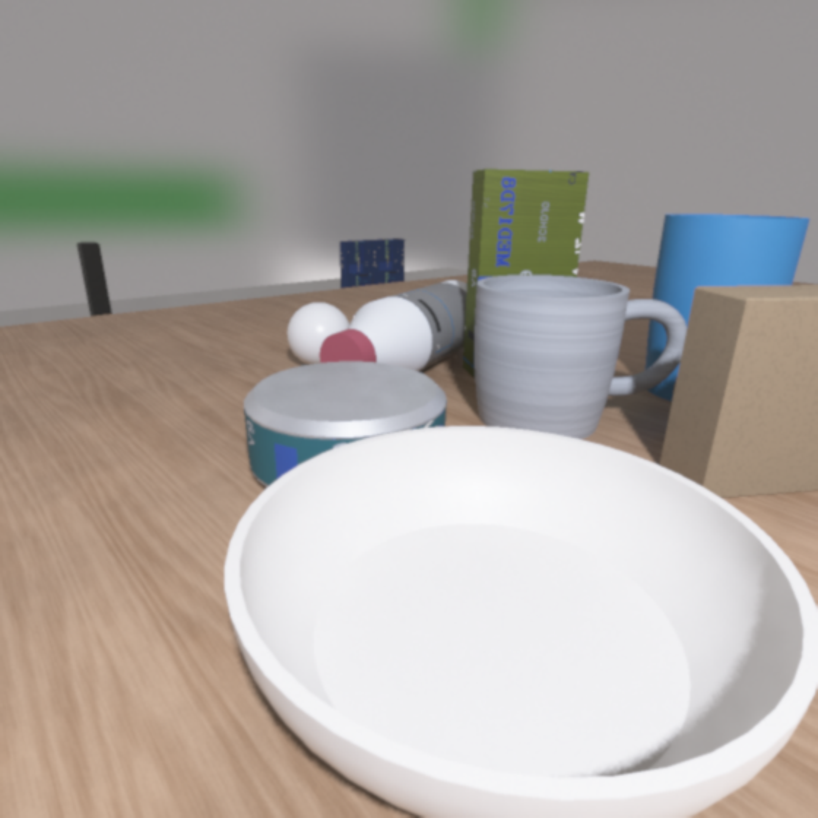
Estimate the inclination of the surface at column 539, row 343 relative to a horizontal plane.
88°

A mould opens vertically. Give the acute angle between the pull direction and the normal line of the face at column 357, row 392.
0°

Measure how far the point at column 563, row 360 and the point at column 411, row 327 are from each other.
106 mm

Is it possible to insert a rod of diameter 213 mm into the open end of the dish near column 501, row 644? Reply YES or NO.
NO

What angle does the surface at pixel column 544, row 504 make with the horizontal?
50°

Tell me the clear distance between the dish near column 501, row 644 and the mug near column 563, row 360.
59 mm

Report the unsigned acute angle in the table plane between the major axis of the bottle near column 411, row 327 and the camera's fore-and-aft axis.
29°

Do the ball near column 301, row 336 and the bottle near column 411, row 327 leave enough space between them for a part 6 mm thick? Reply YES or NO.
YES

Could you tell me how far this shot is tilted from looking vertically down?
69°

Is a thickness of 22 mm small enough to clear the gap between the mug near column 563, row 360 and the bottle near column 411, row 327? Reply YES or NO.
YES

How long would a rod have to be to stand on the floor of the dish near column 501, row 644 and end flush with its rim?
30 mm

